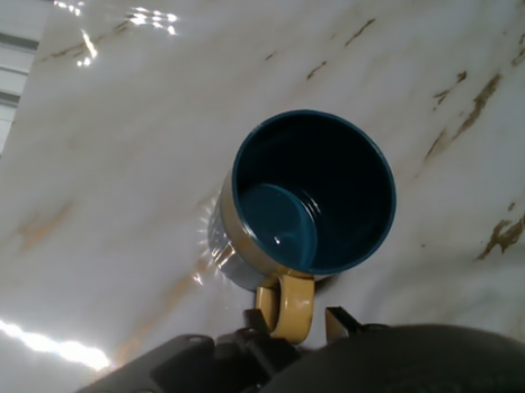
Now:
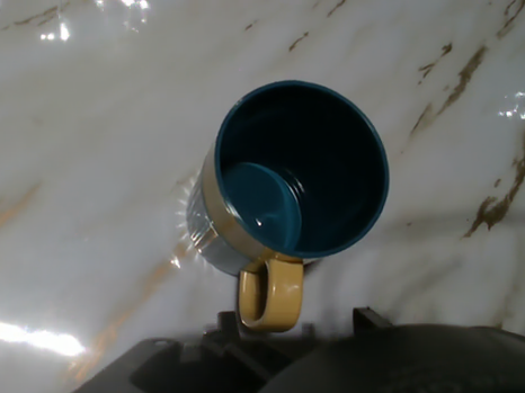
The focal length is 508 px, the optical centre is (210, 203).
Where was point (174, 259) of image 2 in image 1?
[195, 274]
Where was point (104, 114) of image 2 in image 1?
[132, 138]
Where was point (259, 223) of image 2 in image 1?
[278, 241]
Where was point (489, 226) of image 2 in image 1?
[503, 249]
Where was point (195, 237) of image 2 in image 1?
[215, 253]
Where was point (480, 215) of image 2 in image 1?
[494, 238]
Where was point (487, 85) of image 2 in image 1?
[501, 111]
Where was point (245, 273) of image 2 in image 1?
[261, 288]
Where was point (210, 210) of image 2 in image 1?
[228, 229]
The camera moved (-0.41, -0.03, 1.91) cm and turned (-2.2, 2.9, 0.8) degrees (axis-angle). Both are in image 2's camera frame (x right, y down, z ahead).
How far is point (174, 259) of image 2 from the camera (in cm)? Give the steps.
In image 1: (195, 274)
Lens distortion: small
With the camera's turn undone = (195, 274) rotated by (2.2, -2.9, -0.8) degrees = (170, 255)
Shift in x = 170 - 174 = -4 px, too small to triangulate
Depth ≈ 31.1 cm
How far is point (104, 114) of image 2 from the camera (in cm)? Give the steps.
In image 1: (132, 138)
Lens distortion: small
With the camera's turn undone = (132, 138) rotated by (2.2, -2.9, -0.8) degrees = (104, 119)
Shift in y = 119 - 114 = 5 px, too small to triangulate
Depth ≈ 32.6 cm
